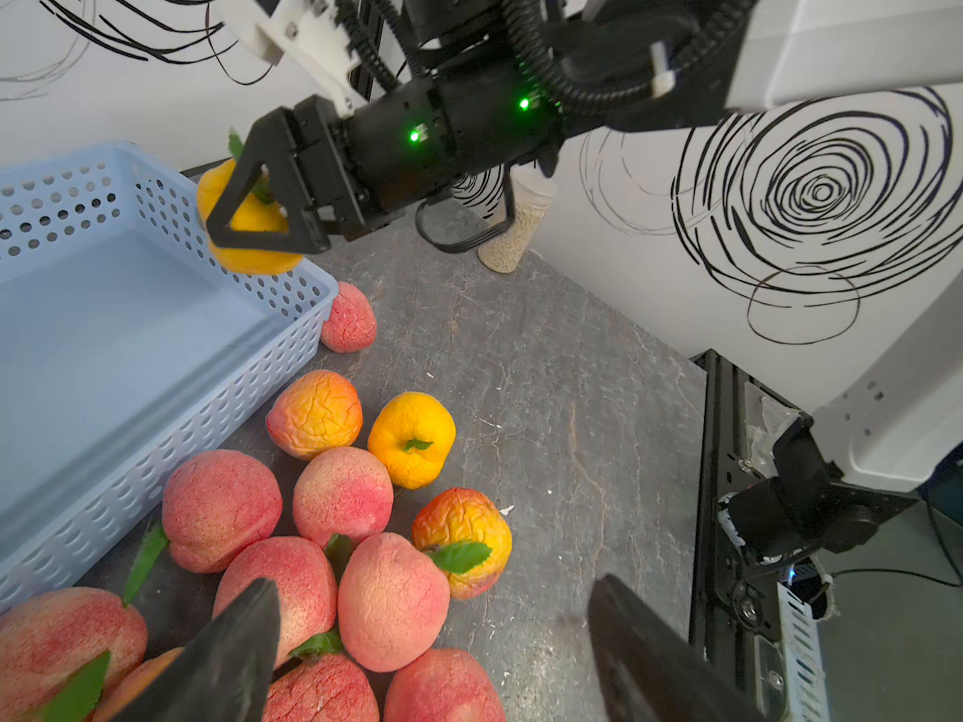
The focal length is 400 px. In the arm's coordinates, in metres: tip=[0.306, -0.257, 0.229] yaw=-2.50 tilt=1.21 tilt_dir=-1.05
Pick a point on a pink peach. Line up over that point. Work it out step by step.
Pink peach: at (342, 497)
Where the gripper would land: (331, 681)
Error right in the picture ≈ -0.011 m, ignoring height (the point only appears right of the landing spot because of the viewpoint)
Error up in the picture ≈ 0.088 m
Picture right, in the arm's axes = (cos(yaw), sin(yaw)) = (cos(-2.50), sin(-2.50)) = (-0.801, -0.598)
Picture up, in the arm's axes = (-sin(yaw), cos(yaw)) = (0.598, -0.801)
Move = error right × picture right + error up × picture up = -0.011 × (-0.801, -0.598) + 0.088 × (0.598, -0.801) = (0.061, -0.064) m
Target = tip + move = (0.306, -0.257) + (0.061, -0.064) = (0.367, -0.321) m
Length of the move = √(0.061² + (-0.064)²) = 0.088 m
Lined up to begin with (within 0.02 m)? 0.088 ≥ 0.02, so no
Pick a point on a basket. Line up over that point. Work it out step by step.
Basket: at (69, 354)
Where the gripper would land: (331, 681)
Error right in the picture ≈ -0.235 m
Error up in the picture ≈ 0.195 m
Picture right, in the arm's axes = (cos(yaw), sin(yaw)) = (cos(-2.50), sin(-2.50)) = (-0.801, -0.598)
Picture up, in the arm's axes = (-sin(yaw), cos(yaw)) = (0.598, -0.801)
Move = error right × picture right + error up × picture up = -0.235 × (-0.801, -0.598) + 0.195 × (0.598, -0.801) = (0.305, -0.016) m
Target = tip + move = (0.306, -0.257) + (0.305, -0.016) = (0.611, -0.273) m
Length of the move = √(0.305² + (-0.016)²) = 0.305 m
Lined up to begin with (within 0.02 m)? 0.305 ≥ 0.02, so no
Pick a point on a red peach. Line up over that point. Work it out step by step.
Red peach: at (221, 494)
Where the gripper would land: (331, 681)
Error right in the picture ≈ -0.081 m
Error up in the picture ≈ 0.080 m
Picture right, in the arm's axes = (cos(yaw), sin(yaw)) = (cos(-2.50), sin(-2.50)) = (-0.801, -0.598)
Picture up, in the arm's axes = (-sin(yaw), cos(yaw)) = (0.598, -0.801)
Move = error right × picture right + error up × picture up = -0.081 × (-0.801, -0.598) + 0.080 × (0.598, -0.801) = (0.113, -0.016) m
Target = tip + move = (0.306, -0.257) + (0.113, -0.016) = (0.419, -0.273) m
Length of the move = √(0.113² + (-0.016)²) = 0.114 m
Lined up to begin with (within 0.02 m)? 0.114 ≥ 0.02, so no
